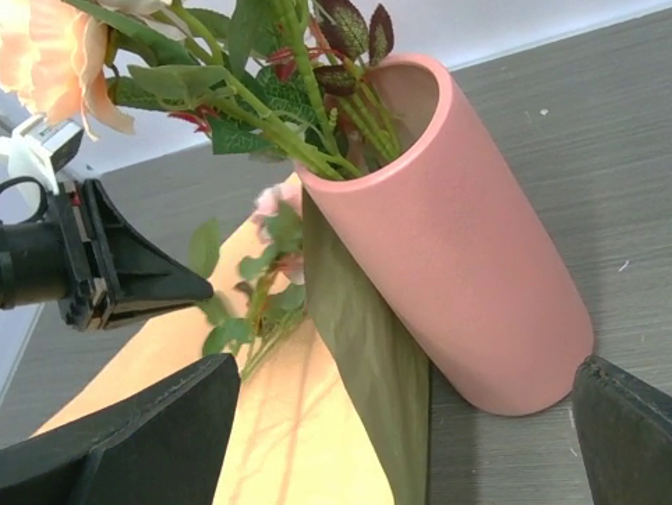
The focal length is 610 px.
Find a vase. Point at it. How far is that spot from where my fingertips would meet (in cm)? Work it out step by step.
Where the fingertips would meet: at (400, 370), depth ≈ 14.9 cm
Vase: at (434, 219), depth ≈ 29.0 cm
Ahead = object depth − fingertip depth = 29.0 − 14.9 = 14.1 cm
Right of the fingertips ≈ 1.3 cm
Down from the fingertips ≈ -5.5 cm
Total distance = √(ahead² + right² + down²) = √(14.1² + 1.3² + (-5.5)²) = 15.2 cm
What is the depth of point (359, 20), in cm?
28.1
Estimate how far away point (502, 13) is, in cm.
67.6
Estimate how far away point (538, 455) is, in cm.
45.4
